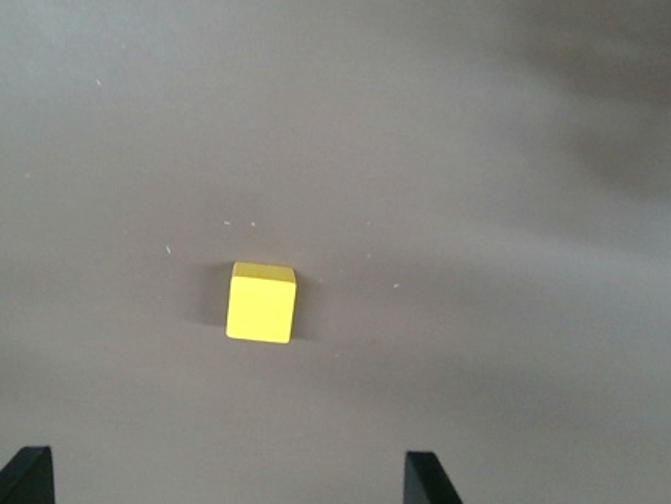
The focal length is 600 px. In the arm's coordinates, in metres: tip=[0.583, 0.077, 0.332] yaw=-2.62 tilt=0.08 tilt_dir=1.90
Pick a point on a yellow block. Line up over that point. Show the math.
Yellow block: at (262, 288)
Spot straight below the gripper: (263, 241)
Gap right in the picture: about -0.001 m
Gap up in the picture: about -0.027 m
Picture right, in the arm's axes = (cos(yaw), sin(yaw)) = (cos(-2.62), sin(-2.62)) = (-0.867, -0.498)
Picture up, in the arm's axes = (-sin(yaw), cos(yaw)) = (0.498, -0.867)
Move = gap right * picture right + gap up * picture up = -0.001 * (-0.867, -0.498) + (-0.027) * (0.498, -0.867) = (-0.013, 0.024) m
New position = tip + move = (0.583, 0.077) + (-0.013, 0.024) = (0.570, 0.101) m
Length of the move = sqrt((-0.013)^2 + 0.024^2) = 0.027 m
Lined up to begin with (within 0.02 m)? 0.027 >= 0.02, so no
